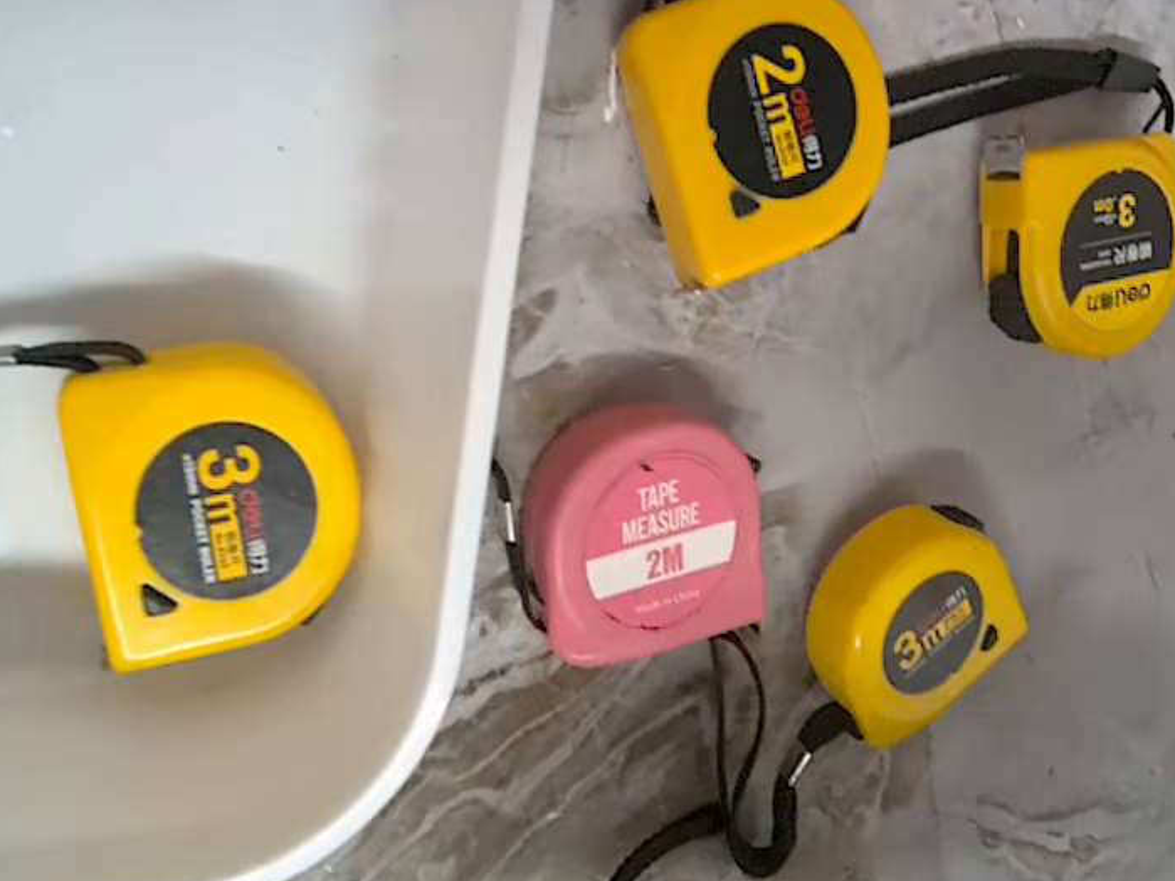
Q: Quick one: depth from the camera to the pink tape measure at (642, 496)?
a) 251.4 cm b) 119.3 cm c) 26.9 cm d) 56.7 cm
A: c)
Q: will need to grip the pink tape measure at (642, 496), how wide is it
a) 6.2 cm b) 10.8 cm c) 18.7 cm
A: a)
